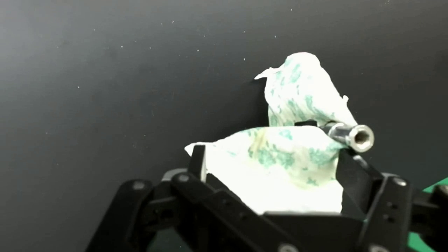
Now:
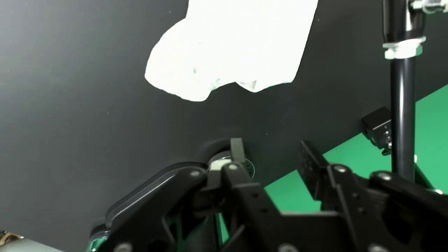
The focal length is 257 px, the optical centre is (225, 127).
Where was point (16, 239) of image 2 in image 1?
out of view
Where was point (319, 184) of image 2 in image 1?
on the gripper
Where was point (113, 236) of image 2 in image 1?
on the gripper
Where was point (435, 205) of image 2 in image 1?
on the gripper
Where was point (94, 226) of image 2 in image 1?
out of view
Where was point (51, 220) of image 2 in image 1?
out of view
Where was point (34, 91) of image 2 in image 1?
out of view
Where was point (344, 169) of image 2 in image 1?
on the gripper
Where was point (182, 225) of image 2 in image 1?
on the gripper
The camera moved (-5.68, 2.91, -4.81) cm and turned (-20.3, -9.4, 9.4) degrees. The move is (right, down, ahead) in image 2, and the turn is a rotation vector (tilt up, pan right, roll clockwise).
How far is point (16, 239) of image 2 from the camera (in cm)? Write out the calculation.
In image 1: out of view, so can't triangulate
Depth by eye: about 110.8 cm
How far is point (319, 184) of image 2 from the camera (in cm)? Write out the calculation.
In image 1: it moves with the camera, so can't triangulate
Depth by eye: about 13.6 cm
